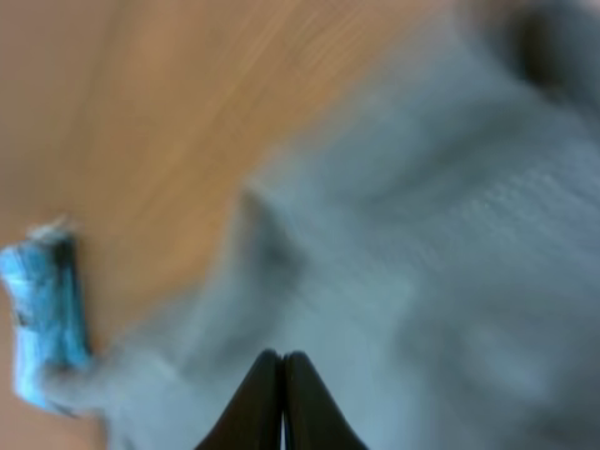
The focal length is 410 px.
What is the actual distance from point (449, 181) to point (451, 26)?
49mm

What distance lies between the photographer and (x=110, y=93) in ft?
1.287

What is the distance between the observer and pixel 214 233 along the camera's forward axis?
250 millimetres

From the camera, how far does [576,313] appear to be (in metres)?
0.109

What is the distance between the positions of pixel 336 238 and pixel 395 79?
0.216ft

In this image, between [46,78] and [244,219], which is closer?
[244,219]

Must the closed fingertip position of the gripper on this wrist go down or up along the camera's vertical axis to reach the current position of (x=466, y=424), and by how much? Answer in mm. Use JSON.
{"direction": "down", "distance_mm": 30}

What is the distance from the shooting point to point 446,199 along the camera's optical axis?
0.441 feet

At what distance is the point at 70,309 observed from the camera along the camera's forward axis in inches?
20.10

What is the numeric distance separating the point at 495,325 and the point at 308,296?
0.084 meters

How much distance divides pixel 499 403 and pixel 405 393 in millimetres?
34

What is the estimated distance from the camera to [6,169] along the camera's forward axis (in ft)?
1.617

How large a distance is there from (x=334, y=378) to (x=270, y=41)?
16.2 centimetres

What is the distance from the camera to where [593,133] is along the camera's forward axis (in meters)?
0.104

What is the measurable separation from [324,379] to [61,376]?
46.0cm

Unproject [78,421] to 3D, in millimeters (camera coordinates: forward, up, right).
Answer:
(583, -292, -329)

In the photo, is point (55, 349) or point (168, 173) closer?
point (168, 173)

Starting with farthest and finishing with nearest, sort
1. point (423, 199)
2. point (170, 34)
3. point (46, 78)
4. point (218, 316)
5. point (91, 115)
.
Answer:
point (91, 115), point (46, 78), point (170, 34), point (218, 316), point (423, 199)

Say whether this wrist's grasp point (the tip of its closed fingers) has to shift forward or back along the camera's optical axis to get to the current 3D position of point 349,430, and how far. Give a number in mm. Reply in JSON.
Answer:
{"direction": "back", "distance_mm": 35}

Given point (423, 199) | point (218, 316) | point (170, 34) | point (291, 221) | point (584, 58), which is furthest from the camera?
point (170, 34)

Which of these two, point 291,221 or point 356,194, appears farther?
point 291,221

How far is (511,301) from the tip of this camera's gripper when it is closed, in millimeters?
72

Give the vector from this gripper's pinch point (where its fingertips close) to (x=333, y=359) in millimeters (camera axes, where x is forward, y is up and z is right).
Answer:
(83, -24, 19)

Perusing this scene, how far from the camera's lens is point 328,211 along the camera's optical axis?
17.5 cm

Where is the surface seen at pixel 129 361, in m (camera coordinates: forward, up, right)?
(0.388, -0.134, -0.167)

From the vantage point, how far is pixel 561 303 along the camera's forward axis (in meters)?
0.111

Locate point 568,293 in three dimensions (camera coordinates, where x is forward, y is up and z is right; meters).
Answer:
(0.110, -0.018, 0.071)
